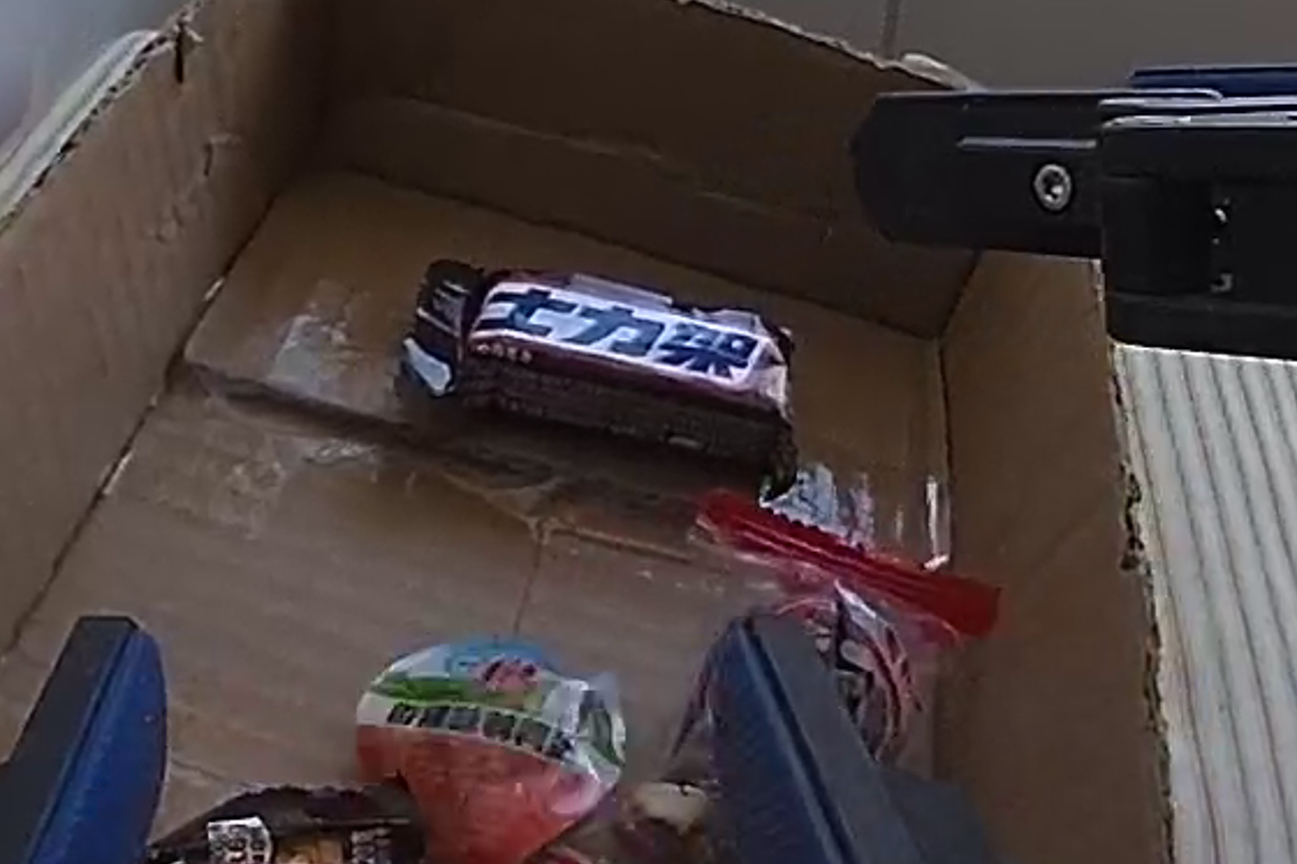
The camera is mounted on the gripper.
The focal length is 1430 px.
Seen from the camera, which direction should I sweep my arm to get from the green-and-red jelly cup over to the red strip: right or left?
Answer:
right
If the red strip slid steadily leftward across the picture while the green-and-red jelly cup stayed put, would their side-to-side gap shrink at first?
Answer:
yes
